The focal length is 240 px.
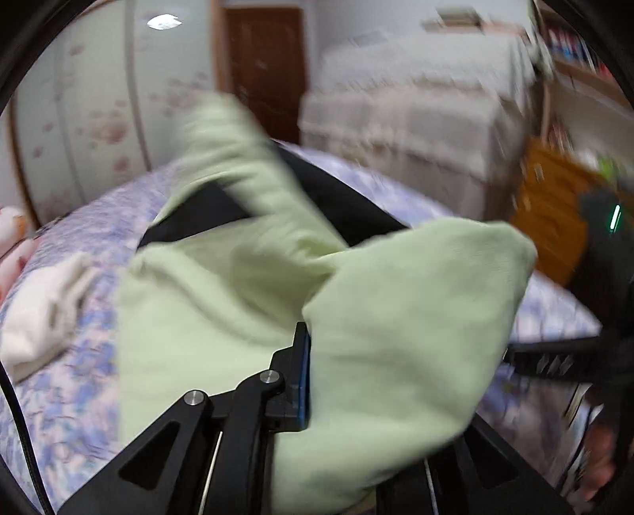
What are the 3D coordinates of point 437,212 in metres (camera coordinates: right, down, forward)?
(0.236, -0.108, 0.422)

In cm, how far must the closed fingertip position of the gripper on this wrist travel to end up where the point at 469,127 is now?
94.9

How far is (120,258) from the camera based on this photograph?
1.327 ft

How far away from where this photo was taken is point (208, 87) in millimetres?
1432

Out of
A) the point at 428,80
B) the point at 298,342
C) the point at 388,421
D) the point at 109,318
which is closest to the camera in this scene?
the point at 388,421

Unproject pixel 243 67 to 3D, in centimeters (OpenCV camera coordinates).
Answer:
(-77.1, -214.3, 185.3)

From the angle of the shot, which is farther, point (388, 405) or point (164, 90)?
point (164, 90)

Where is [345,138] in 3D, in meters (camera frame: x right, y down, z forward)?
(0.173, -0.746, 1.255)

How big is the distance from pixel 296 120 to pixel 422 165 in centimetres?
219.5

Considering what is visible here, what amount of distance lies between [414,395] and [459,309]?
3.1 centimetres

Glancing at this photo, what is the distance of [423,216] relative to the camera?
0.41 m

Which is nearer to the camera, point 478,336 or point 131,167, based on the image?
point 478,336

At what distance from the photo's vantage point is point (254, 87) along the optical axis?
6.745 ft

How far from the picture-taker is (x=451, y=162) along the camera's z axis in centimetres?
78.7

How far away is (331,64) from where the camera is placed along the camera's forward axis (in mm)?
1340

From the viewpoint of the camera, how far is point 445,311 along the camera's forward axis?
69 millimetres

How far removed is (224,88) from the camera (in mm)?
1503

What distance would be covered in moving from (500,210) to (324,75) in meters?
1.54

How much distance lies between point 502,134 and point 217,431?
103.9cm

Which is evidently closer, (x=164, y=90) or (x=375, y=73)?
(x=375, y=73)

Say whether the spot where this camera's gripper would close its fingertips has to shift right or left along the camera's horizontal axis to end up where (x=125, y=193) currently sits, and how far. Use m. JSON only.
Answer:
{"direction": "left", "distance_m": 0.957}

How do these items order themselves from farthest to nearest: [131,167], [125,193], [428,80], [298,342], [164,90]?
[131,167], [164,90], [125,193], [428,80], [298,342]

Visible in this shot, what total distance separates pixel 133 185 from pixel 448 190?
156.3cm

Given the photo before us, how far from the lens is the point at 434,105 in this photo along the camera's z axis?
2.440 ft

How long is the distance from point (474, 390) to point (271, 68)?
3.02 m

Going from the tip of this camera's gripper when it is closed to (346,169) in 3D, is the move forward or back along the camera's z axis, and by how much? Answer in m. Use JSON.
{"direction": "forward", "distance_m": 0.479}

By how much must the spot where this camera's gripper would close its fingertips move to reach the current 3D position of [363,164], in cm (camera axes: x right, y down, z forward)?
(24.9, -58.2, 104.9)
